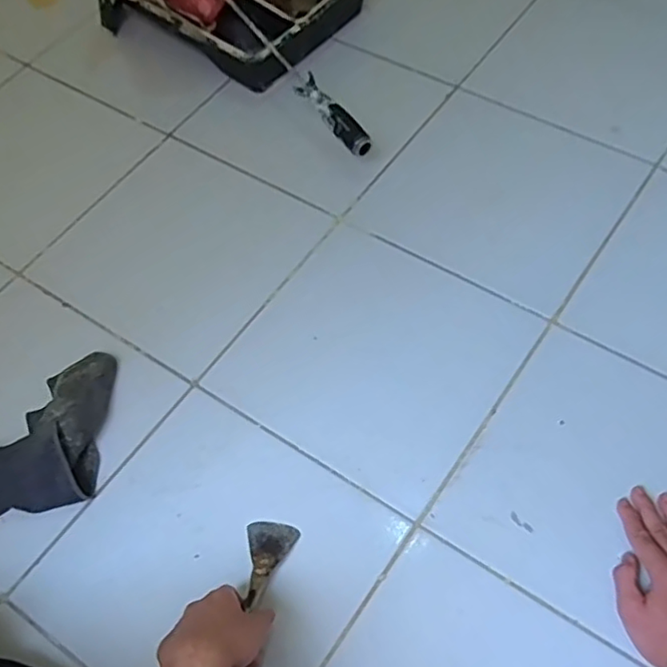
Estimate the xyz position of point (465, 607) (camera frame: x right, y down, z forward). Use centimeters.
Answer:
(12.9, 26.6, 59.1)

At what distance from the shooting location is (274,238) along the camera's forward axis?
2.859ft

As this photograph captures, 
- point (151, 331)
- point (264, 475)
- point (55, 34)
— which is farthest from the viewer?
point (55, 34)

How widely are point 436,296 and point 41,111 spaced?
2.219ft

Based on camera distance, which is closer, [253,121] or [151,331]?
[151,331]

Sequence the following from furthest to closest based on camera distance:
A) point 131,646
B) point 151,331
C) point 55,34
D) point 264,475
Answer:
point 55,34, point 151,331, point 264,475, point 131,646

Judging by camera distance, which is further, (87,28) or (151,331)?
(87,28)

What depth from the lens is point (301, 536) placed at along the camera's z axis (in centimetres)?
62.8

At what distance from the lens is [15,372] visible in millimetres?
760

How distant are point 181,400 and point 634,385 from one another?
0.504 meters

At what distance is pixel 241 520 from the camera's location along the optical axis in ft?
2.104

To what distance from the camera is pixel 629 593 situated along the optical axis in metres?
0.564

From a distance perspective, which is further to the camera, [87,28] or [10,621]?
[87,28]

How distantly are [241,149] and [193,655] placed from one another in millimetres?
726

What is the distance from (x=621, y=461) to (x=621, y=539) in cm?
8.4

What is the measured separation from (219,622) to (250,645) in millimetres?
43

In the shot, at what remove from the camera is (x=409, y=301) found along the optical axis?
0.785 m

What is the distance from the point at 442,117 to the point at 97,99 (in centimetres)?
51.8

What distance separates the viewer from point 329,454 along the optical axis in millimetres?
685

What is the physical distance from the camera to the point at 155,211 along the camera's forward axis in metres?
0.915

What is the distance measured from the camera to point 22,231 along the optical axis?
889mm

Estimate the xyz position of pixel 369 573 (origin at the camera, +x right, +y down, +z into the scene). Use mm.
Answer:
(36, 238, 607)

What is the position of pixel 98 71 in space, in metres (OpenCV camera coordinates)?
(-0.365, -0.396, 1.067)
